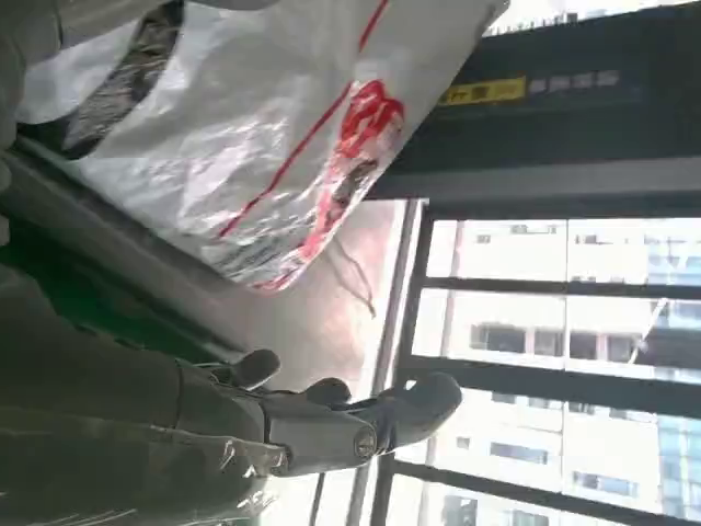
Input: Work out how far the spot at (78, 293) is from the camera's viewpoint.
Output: Approximately 30 cm.
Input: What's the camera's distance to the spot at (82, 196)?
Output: Approximately 25 cm.
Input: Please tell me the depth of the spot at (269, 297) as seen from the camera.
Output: Approximately 44 cm.
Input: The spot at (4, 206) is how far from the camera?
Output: Approximately 22 cm.
